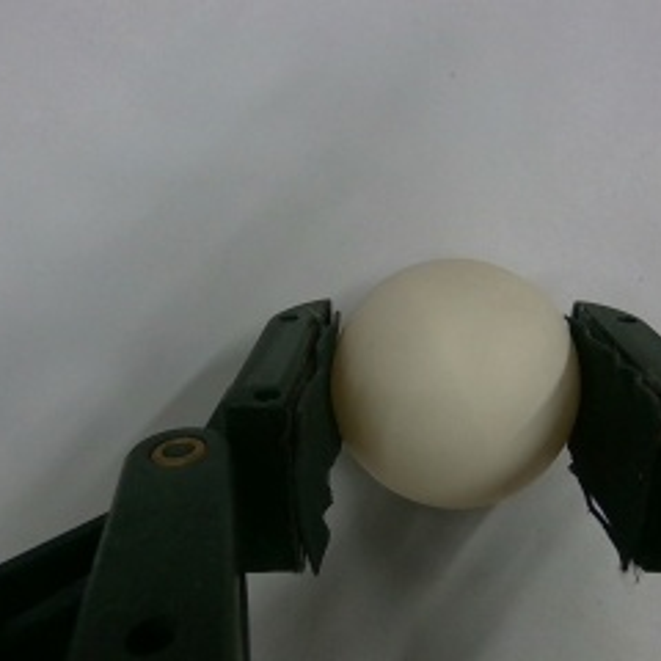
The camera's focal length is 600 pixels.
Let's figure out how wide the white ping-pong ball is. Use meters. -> about 0.033 m
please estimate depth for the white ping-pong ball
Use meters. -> about 0.073 m
